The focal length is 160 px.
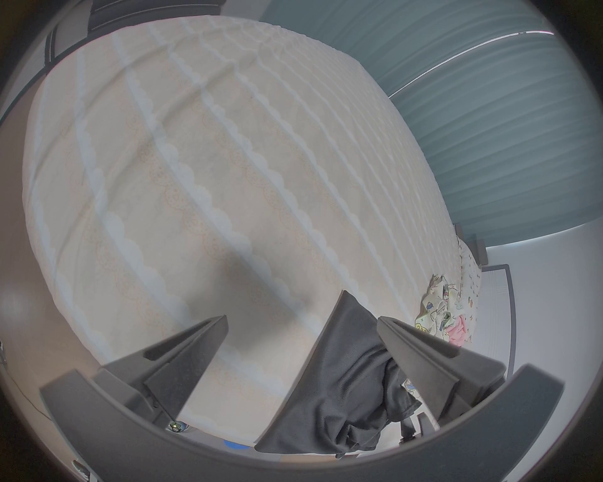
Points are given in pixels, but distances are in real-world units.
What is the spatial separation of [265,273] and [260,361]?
0.085 m

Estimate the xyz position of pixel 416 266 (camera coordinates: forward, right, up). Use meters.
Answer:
(0.364, 0.299, -0.066)

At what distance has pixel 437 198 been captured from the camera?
755 millimetres

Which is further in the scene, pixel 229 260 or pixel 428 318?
pixel 428 318

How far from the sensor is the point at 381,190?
316 mm

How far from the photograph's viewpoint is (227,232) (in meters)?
0.138

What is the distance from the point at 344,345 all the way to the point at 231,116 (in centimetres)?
30.5

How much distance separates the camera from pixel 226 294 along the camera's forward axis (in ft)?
0.420

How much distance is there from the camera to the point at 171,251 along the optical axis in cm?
11.0

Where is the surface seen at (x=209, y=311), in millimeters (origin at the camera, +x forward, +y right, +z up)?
(117, -75, -58)

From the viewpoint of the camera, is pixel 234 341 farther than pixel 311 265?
No

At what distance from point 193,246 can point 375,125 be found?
542 mm

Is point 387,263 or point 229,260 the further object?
point 387,263

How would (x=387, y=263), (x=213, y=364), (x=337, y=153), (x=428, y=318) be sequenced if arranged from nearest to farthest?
(x=213, y=364), (x=337, y=153), (x=387, y=263), (x=428, y=318)

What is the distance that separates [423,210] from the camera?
1.596 ft

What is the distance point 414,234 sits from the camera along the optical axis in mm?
385

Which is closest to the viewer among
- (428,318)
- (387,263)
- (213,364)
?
(213,364)

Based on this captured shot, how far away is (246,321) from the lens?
0.132 metres

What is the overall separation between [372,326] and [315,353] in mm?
99

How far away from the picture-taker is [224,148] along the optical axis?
0.486ft

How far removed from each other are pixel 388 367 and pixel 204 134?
0.418 m

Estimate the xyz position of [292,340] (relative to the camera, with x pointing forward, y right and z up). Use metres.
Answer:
(0.152, -0.008, -0.102)

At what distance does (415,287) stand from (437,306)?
75 mm
